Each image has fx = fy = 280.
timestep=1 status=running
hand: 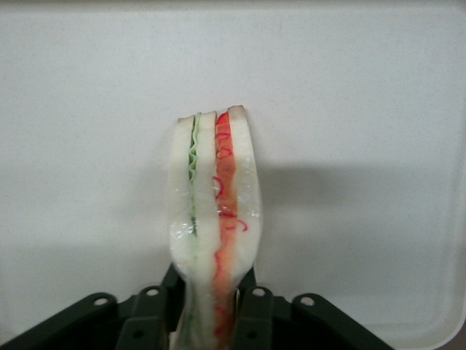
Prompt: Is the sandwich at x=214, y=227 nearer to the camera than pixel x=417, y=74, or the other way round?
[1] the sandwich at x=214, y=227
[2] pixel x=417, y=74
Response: 1

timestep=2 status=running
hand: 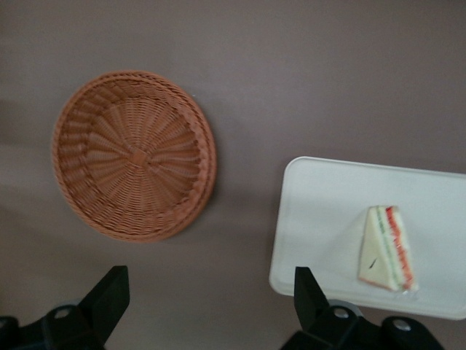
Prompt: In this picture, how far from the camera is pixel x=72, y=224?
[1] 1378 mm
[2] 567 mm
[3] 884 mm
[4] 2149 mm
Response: 2

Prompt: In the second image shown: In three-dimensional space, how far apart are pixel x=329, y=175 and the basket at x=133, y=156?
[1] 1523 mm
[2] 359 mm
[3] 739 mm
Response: 2

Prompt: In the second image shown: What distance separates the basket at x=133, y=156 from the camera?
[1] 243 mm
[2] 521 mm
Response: 2

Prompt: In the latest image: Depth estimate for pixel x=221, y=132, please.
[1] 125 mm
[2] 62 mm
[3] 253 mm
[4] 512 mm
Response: 4

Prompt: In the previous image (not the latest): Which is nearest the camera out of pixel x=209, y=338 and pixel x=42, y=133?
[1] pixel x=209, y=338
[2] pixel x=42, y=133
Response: 1

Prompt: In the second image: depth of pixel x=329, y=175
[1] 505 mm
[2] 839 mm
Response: 1

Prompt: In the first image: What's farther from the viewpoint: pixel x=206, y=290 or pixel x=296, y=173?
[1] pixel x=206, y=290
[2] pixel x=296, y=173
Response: 2

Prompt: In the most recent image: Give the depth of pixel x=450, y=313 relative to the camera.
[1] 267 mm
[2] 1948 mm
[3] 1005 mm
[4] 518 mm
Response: 4

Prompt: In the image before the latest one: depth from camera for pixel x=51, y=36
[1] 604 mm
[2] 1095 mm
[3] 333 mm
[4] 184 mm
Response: 4

